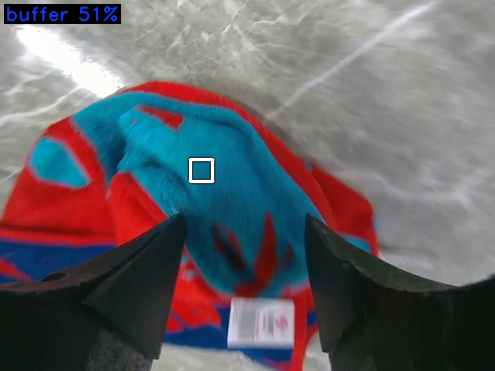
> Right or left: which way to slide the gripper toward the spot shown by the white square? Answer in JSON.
{"estimate": "left"}
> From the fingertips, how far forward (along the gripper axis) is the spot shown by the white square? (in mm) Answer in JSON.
{"estimate_mm": 19}
